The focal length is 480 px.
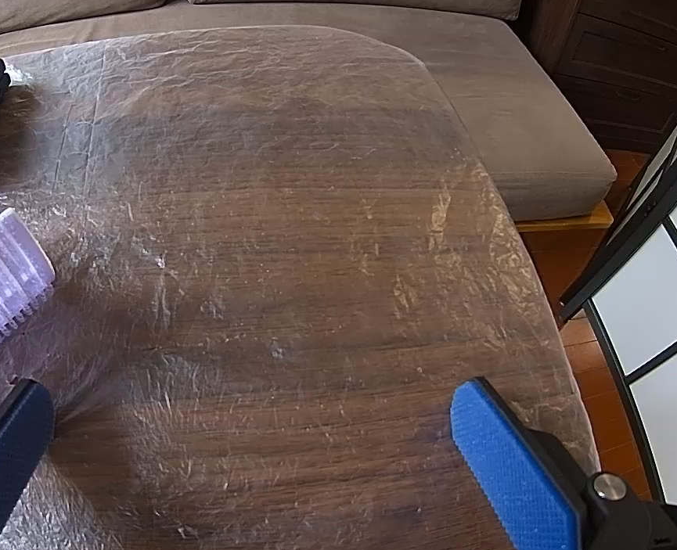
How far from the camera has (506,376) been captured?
0.122 m

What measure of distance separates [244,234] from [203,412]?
5.3 centimetres

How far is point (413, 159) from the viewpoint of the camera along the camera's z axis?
0.534ft

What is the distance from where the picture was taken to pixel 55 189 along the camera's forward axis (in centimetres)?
13.6

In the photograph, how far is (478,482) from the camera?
0.099 metres

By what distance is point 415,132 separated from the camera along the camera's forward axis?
0.172 m

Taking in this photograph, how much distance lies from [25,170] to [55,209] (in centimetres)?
2.5

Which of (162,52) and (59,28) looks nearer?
(162,52)

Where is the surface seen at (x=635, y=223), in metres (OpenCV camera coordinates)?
(0.621, -0.097, 0.857)

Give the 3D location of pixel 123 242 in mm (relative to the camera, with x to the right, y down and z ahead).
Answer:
(-61, -9, 129)

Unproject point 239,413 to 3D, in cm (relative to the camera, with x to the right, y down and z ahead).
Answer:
(-2.2, 3.2, 10.8)

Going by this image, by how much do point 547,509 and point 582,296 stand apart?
1097mm

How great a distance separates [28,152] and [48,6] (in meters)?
1.145

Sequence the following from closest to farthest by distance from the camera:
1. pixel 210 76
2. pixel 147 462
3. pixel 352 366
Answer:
pixel 147 462, pixel 352 366, pixel 210 76

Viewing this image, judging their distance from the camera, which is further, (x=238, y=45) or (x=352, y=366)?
(x=238, y=45)

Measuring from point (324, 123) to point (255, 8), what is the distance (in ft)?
3.492

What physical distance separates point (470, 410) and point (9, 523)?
111 millimetres

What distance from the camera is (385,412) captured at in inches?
4.44

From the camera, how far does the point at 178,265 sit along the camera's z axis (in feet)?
0.418

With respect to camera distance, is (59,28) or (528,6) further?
(528,6)

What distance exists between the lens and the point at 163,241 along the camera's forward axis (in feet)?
0.430

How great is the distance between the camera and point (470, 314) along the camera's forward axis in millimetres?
131

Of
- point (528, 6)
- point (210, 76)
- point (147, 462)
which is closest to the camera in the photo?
point (147, 462)
